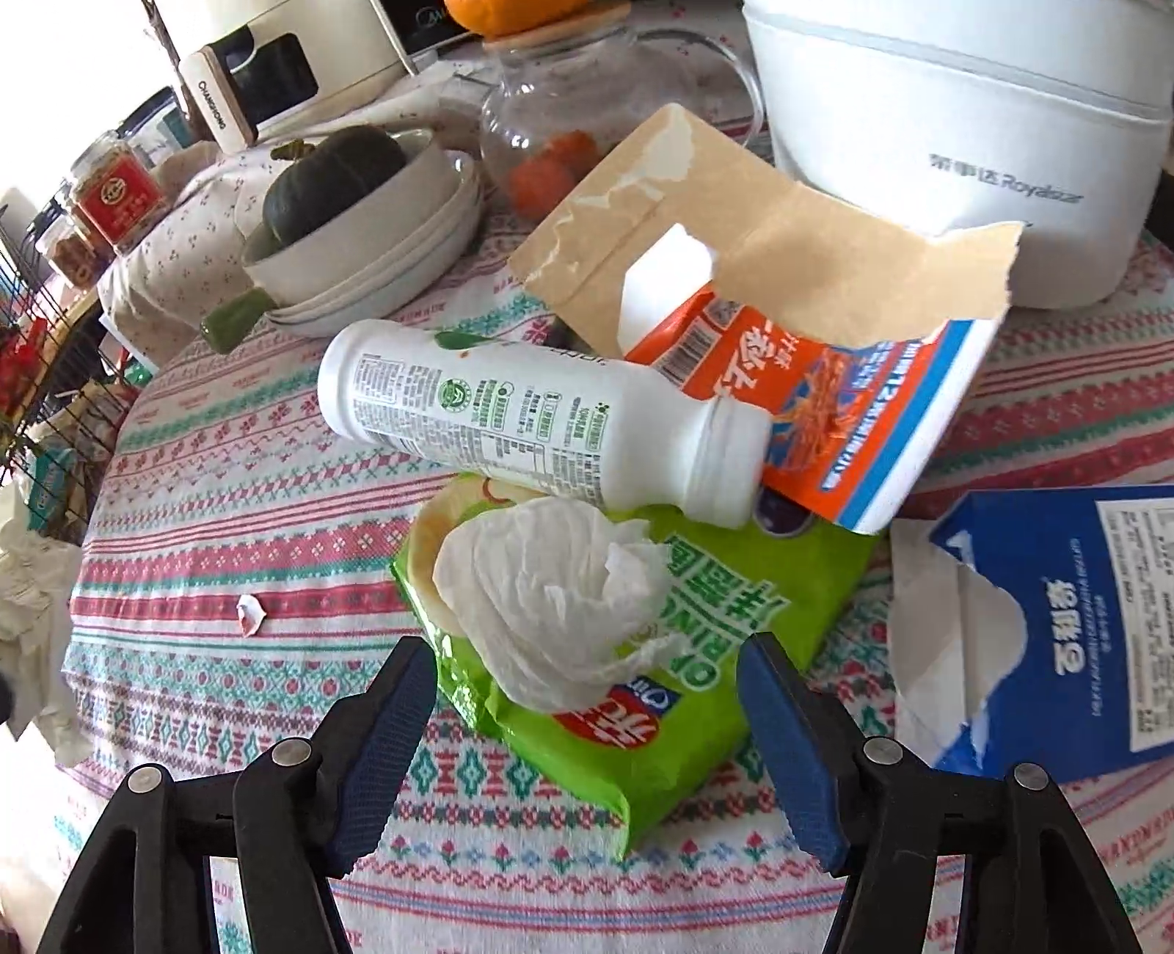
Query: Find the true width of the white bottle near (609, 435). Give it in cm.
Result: 4.8cm wide.
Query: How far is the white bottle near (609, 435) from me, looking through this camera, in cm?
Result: Roughly 15.3cm.
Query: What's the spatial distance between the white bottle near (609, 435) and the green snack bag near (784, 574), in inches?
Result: About 2.8in apart.
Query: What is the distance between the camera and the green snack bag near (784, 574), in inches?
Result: Looks like 5.8in.
